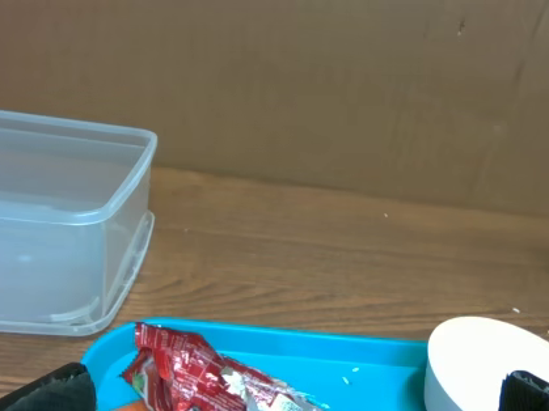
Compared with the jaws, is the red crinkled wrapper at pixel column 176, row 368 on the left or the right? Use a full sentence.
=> The lateral correction needed for the red crinkled wrapper at pixel column 176, row 368 is to the left.
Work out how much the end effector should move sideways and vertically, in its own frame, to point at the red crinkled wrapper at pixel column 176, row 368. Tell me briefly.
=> Shift 6.4 centimeters to the left and 8.9 centimeters down.
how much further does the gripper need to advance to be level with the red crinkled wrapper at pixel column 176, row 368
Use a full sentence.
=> The red crinkled wrapper at pixel column 176, row 368 lies ahead of the gripper tips, along the gripper axis, by 10.0 centimeters.
